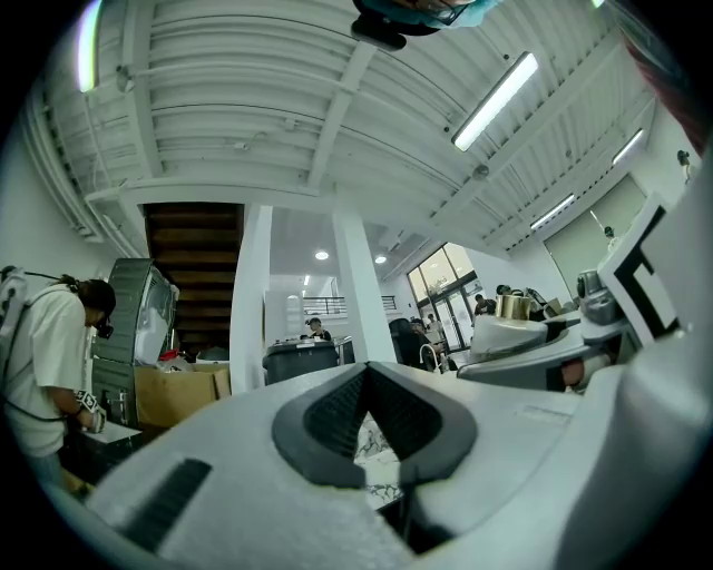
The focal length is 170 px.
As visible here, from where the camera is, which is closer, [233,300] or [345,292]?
[233,300]

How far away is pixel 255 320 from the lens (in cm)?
143.4

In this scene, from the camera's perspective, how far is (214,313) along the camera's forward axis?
1.784 m

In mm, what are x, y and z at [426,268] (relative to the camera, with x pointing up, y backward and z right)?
(605, -6539, 2612)

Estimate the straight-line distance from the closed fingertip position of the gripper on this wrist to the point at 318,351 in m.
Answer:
1.224

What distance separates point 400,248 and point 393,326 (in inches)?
183.67

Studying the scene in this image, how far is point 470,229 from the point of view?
2.862 metres

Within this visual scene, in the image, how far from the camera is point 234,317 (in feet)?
3.134

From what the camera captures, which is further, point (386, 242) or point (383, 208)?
point (386, 242)

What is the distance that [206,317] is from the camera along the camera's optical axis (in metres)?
1.776

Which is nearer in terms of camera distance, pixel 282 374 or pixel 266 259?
pixel 282 374

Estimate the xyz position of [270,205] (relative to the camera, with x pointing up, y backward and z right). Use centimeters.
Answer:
(77.1, -144.9, -89.4)

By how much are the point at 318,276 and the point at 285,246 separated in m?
1.849

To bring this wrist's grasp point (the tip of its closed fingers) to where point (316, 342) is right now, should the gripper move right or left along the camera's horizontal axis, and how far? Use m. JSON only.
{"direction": "left", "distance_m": 0.333}

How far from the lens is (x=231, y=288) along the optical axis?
1881 millimetres

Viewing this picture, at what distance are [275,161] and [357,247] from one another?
1155 mm

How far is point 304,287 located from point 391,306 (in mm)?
3527

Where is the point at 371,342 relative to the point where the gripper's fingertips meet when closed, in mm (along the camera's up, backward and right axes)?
(-333, -963, 59)

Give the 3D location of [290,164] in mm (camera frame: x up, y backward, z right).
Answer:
(1155, -1354, -685)

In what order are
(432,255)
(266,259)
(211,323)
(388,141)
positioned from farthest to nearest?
(432,255) > (266,259) > (211,323) > (388,141)

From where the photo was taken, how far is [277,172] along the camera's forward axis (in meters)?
1.375

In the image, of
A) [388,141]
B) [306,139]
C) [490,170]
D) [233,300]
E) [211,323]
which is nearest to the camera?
[233,300]

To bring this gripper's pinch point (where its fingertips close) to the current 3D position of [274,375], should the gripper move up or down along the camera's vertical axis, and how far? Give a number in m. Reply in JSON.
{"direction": "down", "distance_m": 0.581}

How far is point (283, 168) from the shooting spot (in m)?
1.385

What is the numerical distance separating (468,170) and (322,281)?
613.3 centimetres

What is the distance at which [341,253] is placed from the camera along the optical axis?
1.471 m

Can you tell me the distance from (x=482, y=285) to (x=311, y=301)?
6.055 meters
